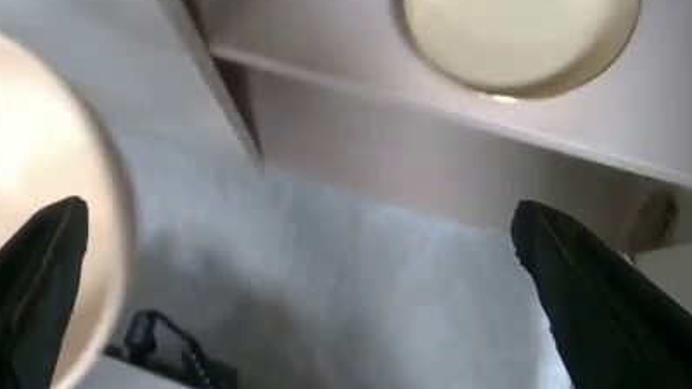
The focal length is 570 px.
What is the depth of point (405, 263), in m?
0.735
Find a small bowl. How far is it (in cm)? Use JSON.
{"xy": [521, 2], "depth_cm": 37.6}
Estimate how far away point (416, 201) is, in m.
0.629
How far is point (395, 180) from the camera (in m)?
0.634
